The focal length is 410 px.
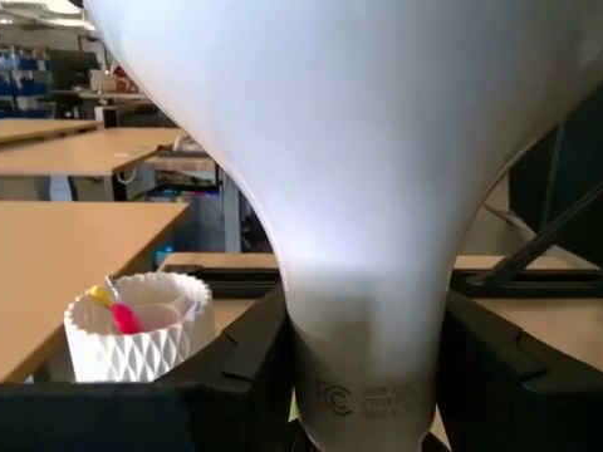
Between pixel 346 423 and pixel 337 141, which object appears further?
pixel 346 423

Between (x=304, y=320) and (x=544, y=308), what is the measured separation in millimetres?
637

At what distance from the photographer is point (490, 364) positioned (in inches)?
2.57

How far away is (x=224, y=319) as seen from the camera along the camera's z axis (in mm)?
562

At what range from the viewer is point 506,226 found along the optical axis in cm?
304.7

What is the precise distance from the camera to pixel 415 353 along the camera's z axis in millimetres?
78

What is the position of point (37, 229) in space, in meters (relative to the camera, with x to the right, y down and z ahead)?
(-0.602, 0.007, 0.962)

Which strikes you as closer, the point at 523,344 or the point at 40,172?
the point at 523,344

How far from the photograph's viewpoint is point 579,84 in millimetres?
59

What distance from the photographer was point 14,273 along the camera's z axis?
0.739 metres

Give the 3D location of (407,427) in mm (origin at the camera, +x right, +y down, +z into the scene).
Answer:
(22, 42, 83)

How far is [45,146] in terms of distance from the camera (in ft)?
7.246

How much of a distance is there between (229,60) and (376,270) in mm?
41

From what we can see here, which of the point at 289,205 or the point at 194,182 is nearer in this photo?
the point at 289,205

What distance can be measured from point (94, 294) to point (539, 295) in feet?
2.004

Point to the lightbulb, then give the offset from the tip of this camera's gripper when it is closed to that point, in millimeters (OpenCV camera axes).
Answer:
[362, 188], offset (-8, -26, -44)

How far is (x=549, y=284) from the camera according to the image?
0.624 metres

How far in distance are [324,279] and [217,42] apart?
0.042 meters
